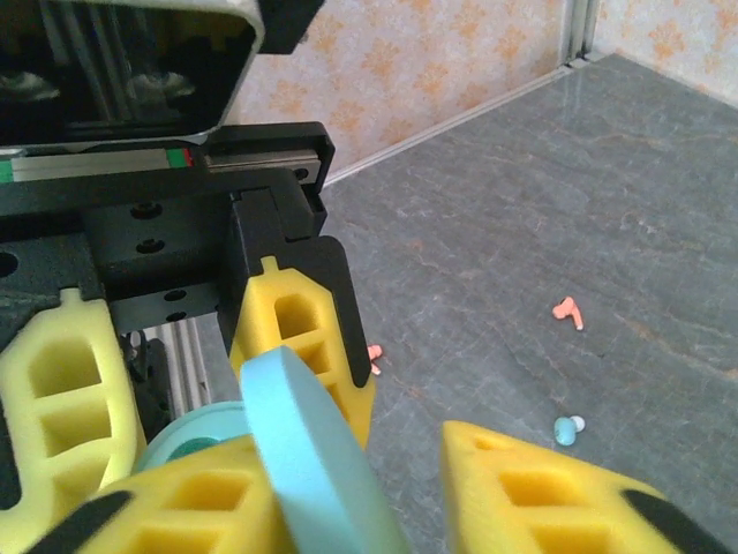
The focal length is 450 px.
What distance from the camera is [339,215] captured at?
58.8cm

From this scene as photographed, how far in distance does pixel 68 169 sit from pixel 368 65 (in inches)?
23.80

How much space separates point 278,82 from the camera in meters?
0.600

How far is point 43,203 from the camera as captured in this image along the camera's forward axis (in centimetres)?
9.1

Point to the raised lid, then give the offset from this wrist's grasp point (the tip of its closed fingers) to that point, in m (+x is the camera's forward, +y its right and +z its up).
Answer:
(309, 461), offset (-0.028, -0.010, 0.008)

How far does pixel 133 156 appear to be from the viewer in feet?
0.347

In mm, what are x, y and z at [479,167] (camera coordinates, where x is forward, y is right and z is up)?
(586, 137, 137)

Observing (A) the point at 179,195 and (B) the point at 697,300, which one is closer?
(A) the point at 179,195

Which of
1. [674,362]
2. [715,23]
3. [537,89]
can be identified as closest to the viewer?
[674,362]

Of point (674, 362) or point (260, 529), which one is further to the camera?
point (674, 362)

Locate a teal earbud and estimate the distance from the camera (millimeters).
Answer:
(566, 428), 353 millimeters

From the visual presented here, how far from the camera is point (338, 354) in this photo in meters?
0.113

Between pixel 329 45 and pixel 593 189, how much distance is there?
0.383 meters

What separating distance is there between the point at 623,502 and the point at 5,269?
11.5 centimetres

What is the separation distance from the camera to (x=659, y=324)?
15.82 inches

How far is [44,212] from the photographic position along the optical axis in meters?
0.091

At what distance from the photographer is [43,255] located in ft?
0.295

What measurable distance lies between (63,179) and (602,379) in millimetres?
405

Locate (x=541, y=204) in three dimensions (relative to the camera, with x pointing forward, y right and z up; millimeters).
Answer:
(521, 194, 79)
